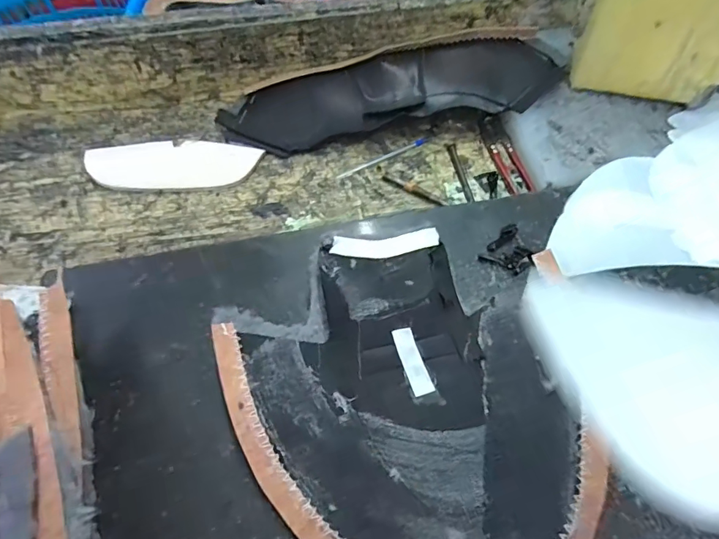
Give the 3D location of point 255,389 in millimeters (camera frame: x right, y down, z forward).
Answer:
(-64, 75, 280)

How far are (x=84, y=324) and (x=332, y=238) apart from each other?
18.6 cm

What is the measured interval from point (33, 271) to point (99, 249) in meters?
0.054

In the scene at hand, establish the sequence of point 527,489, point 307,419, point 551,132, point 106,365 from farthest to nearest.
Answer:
point 551,132
point 106,365
point 307,419
point 527,489

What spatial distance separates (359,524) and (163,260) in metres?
0.231

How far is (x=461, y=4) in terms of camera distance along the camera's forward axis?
458mm

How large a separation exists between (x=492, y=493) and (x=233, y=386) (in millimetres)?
164

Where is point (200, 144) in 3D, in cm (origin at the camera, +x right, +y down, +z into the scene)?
(-15.7, -12.3, 44.8)

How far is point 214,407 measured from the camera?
29.2 centimetres

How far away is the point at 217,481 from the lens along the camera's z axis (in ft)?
0.888

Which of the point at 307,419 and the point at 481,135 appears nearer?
the point at 307,419

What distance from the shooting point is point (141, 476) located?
0.883 feet

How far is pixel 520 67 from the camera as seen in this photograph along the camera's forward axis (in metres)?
0.438

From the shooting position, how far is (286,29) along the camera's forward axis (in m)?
0.445

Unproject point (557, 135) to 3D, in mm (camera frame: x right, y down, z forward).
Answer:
(180, -122, 413)

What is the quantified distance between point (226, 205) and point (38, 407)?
0.745 ft

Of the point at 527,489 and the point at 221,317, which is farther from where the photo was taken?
the point at 221,317

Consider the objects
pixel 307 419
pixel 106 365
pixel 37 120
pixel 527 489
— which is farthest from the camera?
pixel 37 120

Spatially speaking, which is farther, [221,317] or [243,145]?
[243,145]

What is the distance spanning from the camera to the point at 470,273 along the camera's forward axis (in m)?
0.344

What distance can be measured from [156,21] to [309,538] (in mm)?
450

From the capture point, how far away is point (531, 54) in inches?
17.39

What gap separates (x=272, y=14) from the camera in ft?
1.434
